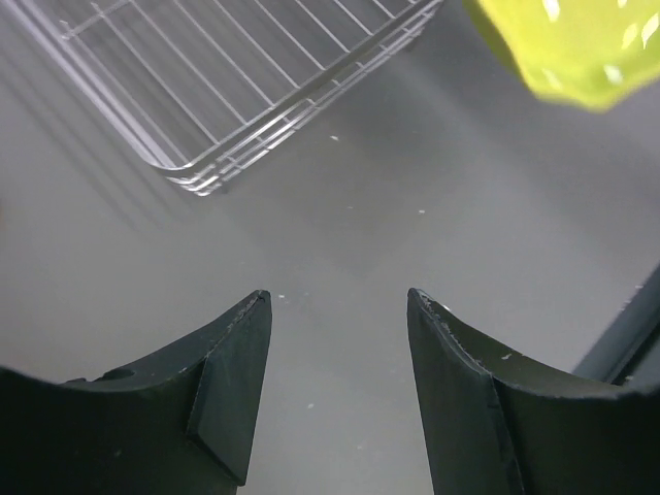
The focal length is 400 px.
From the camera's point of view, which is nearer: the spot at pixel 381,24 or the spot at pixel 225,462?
The spot at pixel 225,462.
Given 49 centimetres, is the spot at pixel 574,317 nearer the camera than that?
Yes.
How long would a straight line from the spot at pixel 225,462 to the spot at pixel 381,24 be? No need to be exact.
43 centimetres.
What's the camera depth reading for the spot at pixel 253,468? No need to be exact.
32 centimetres.
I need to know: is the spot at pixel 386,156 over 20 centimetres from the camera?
Yes.
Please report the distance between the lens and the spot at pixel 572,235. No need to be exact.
38 centimetres.
